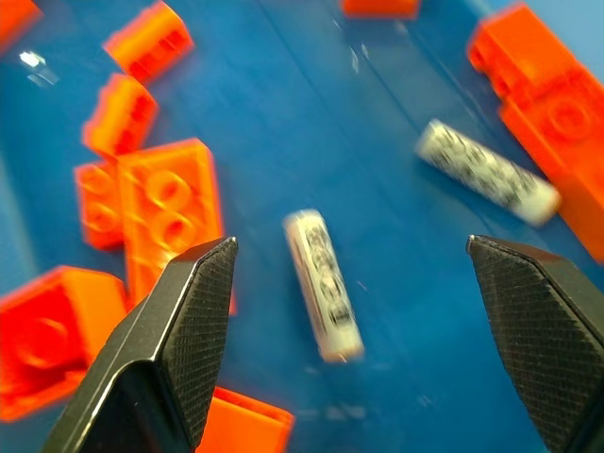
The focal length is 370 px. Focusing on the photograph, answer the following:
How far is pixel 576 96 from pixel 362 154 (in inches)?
3.00

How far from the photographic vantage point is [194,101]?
0.15m

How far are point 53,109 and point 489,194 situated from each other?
6.75 inches

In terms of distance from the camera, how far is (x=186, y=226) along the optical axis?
121mm

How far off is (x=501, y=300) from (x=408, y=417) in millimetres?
52

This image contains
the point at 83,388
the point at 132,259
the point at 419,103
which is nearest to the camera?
the point at 83,388

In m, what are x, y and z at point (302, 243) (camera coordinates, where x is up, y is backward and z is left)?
(-0.006, -0.117, -0.002)

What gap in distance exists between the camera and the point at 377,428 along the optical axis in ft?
0.37

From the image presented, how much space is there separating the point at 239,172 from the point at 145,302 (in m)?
0.08

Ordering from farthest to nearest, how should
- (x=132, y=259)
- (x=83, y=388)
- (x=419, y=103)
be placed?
(x=419, y=103) → (x=132, y=259) → (x=83, y=388)

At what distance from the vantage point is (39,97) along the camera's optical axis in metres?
0.15

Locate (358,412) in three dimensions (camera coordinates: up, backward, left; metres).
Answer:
(-0.058, -0.115, -0.019)

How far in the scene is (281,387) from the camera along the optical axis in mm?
116

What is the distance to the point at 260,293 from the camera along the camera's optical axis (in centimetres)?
12.6

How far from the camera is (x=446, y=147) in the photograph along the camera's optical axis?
130 mm

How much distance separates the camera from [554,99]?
0.429 feet

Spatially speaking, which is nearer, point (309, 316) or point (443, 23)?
point (309, 316)

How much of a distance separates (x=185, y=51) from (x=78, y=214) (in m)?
0.08

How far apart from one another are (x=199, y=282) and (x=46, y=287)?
0.194 feet

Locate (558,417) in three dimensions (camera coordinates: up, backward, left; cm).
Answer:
(-3.4, -6.5, -4.6)

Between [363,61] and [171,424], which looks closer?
[171,424]

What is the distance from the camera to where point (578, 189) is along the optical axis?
4.81 inches
